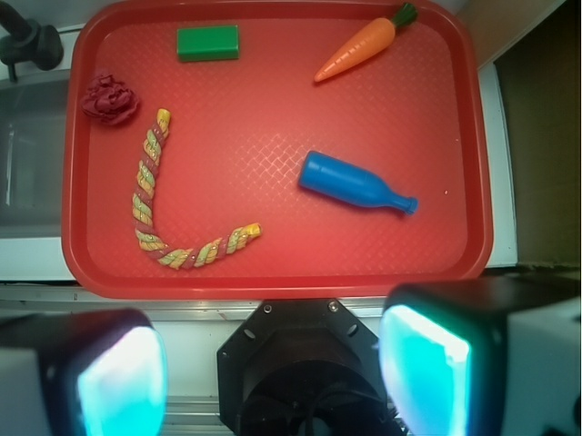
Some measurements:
**Question:** Seen from in front of a backlit sign showing this photo, does the orange carrot appear to the left or right of the green block at (209, 44)?
**Answer:** right

**Question:** Drawing a vertical divider line midway between the green block at (209, 44) and the orange carrot, which side of it is the green block at (209, 44) on, left or right?
**Answer:** left

